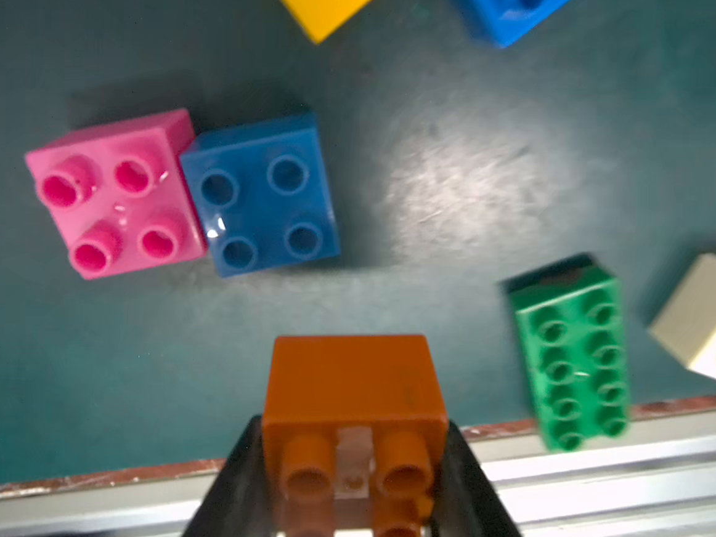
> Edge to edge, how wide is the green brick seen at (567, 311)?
1.2 inches.
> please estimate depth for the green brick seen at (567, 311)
5.2 inches.
